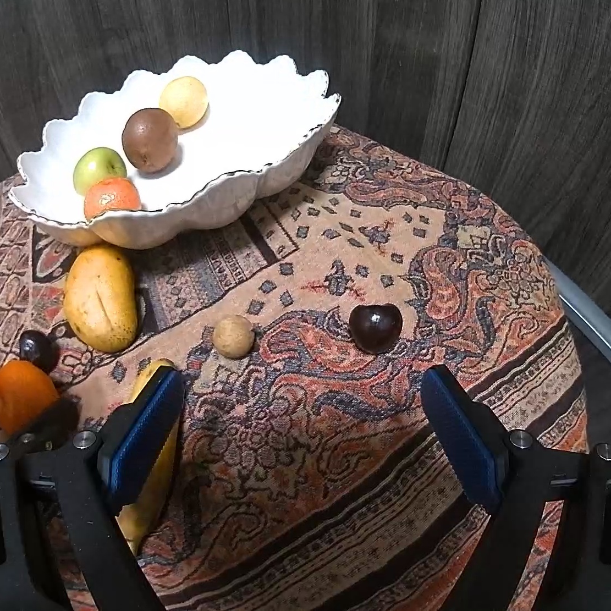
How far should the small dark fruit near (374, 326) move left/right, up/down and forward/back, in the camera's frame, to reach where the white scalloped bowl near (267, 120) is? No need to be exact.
Left by 70 mm, up by 177 mm, forward by 137 mm.
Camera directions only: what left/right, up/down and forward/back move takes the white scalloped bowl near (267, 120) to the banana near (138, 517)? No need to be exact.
Left by 39 mm, down by 258 mm, back by 197 mm.
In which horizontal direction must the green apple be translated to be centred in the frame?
Right.
